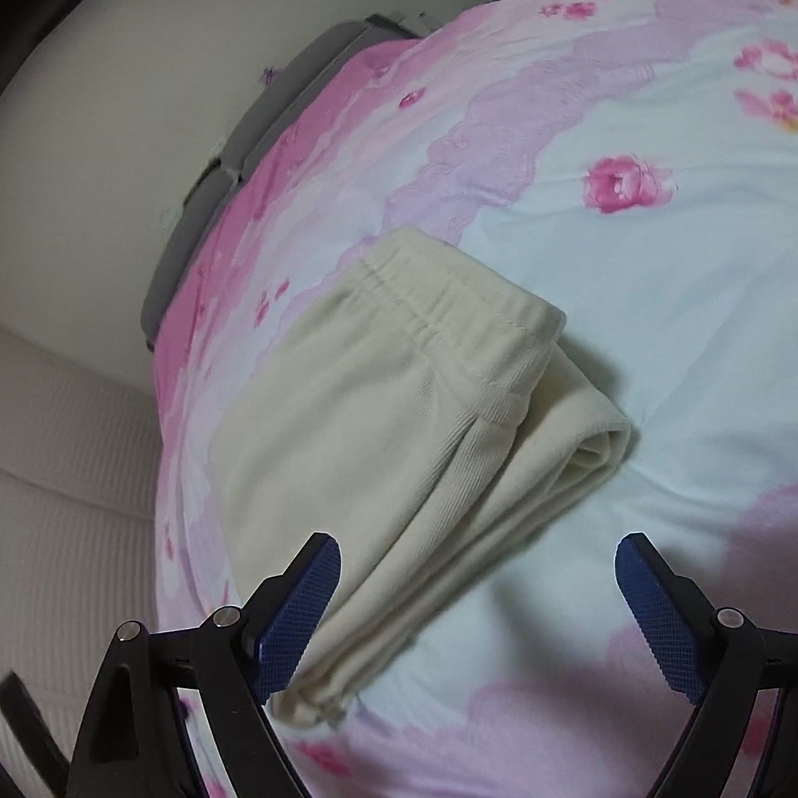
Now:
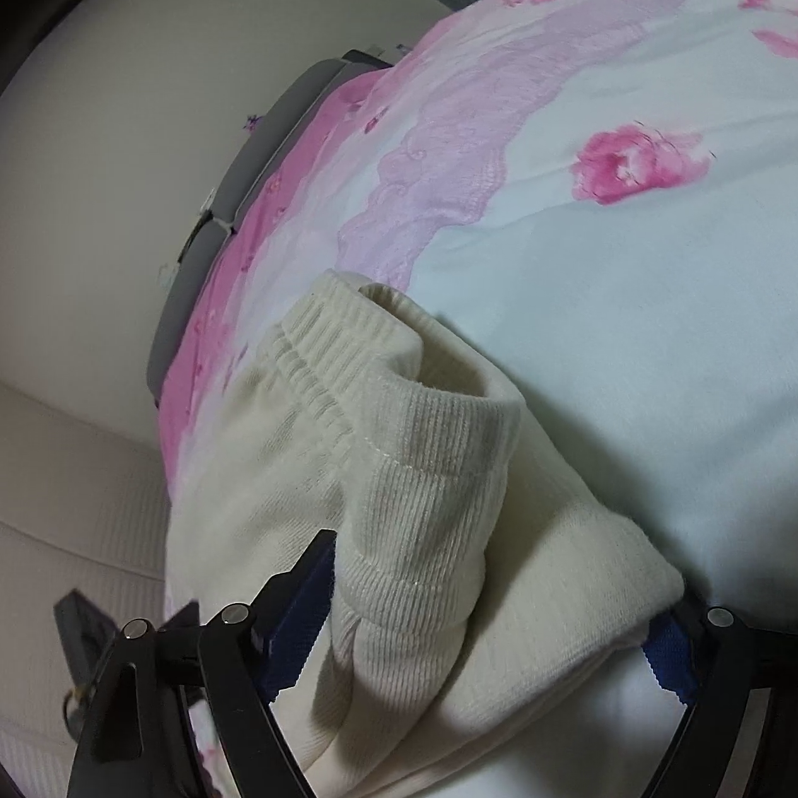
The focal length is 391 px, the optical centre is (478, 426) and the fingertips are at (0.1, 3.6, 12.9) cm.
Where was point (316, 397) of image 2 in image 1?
[401, 303]
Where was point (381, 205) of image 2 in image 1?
[428, 179]
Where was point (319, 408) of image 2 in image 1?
[404, 311]
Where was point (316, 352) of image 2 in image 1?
[402, 276]
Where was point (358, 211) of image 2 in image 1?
[408, 181]
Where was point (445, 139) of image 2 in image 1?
[486, 136]
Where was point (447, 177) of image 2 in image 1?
[487, 167]
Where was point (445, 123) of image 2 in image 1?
[488, 123]
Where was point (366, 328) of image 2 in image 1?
[449, 264]
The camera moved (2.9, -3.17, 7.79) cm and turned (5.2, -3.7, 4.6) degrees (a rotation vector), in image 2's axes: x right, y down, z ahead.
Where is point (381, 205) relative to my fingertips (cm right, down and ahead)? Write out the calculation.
In image 1: (428, 179)
Lens distortion: significant, but it mostly cancels in the depth
With the camera's turn undone = (428, 179) rotated by (-5.2, 3.7, -4.6) degrees = (438, 231)
Parallax in x = 438 - 381 = 57 px
Pixels from centre = 438 - 478 = -40 px
Depth = (focal length * move right - pixels from centre * move ahead) / parallax = (391 * 2.9 - (-40) * 7.79) / 57 = (1133.9 - (-311.6)) / 57 = 1445.5 / 57 = 25.4 cm
Right of the camera ~ -7.3 cm
Down from the camera ~ -16.7 cm
From the fingertips = (right, down, depth) - fingertips = (-7.3, -16.7, 25.4) - (0.1, 3.6, 12.9) = (-7.4, -20.3, 12.5) cm
Between the fingers? no
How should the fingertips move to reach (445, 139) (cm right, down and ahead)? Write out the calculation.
In image 1: (486, 136)
Lens distortion: too large to triangulate
Depth by eye ~ 21.2 cm
Right of the camera ~ -2.3 cm
Down from the camera ~ -19.5 cm
From the fingertips = (right, down, depth) - fingertips = (-2.3, -19.5, 21.2) - (0.1, 3.6, 12.9) = (-2.4, -23.1, 8.3) cm
Between the fingers? no
